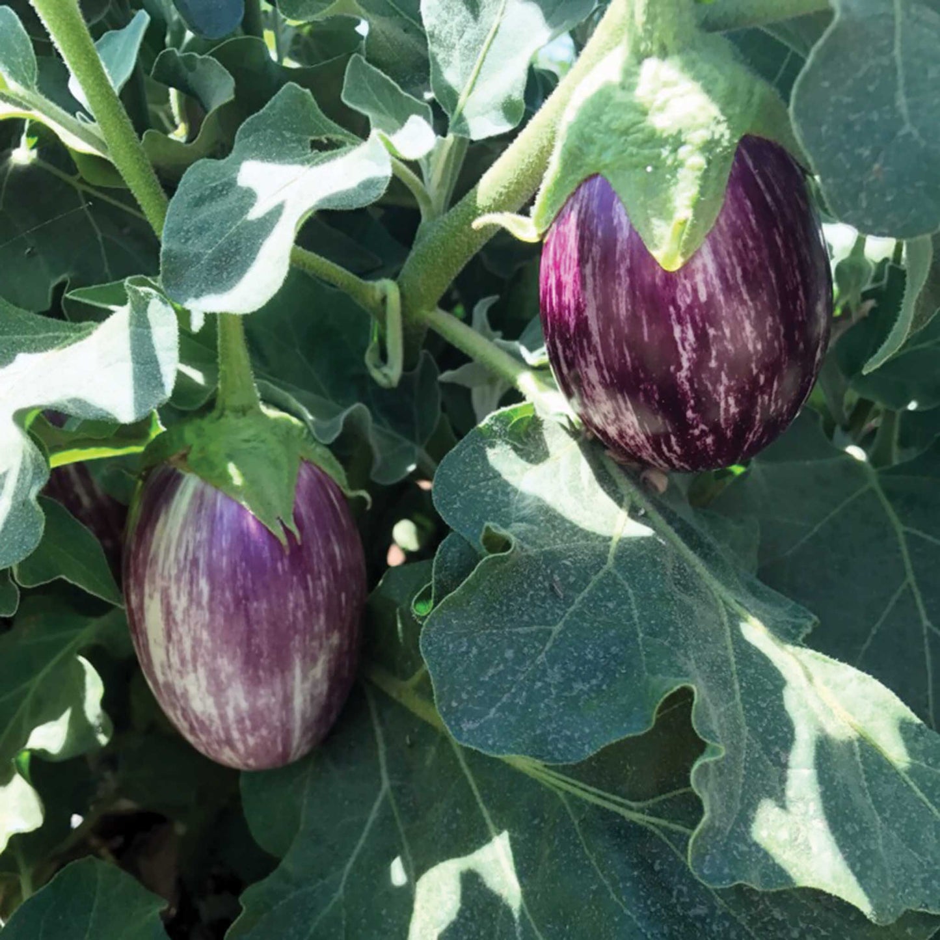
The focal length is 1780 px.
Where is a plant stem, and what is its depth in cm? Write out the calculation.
Pixel: (485, 352)
Edges: (423, 310), (550, 394)
Span in pixels = √((550 − 423)² + (394 − 310)²) = 152 px
Real span ≈ 4.6 cm
Distance from the camera = focal length × real span ÷ span in pixels = 1780 × 4.6 ÷ 152 = 53.9 cm
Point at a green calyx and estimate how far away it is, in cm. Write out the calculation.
Pixel: (248, 460)
Edges: (158, 437), (361, 494)
Span in pixels = √((361 − 158)² + (494 − 437)²) = 211 px
Real span ≈ 6.0 cm
Distance from the camera = focal length × real span ÷ span in pixels = 1780 × 6.0 ÷ 211 = 50.6 cm
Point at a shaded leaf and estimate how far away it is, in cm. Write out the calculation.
Pixel: (262, 203)
Edges: (168, 293), (339, 126)
Span in pixels = √((339 − 168)² + (293 − 126)²) = 239 px
Real span ≈ 5.9 cm
Distance from the camera = focal length × real span ÷ span in pixels = 1780 × 5.9 ÷ 239 = 43.9 cm
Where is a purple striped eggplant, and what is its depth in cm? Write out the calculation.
Pixel: (689, 318)
Edges: (579, 414), (813, 213)
Span in pixels = √((813 − 579)² + (414 − 213)²) = 308 px
Real span ≈ 7.4 cm
Distance from the camera = focal length × real span ÷ span in pixels = 1780 × 7.4 ÷ 308 = 42.8 cm
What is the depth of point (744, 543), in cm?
54.4
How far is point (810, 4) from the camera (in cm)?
42.2
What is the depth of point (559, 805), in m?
0.501
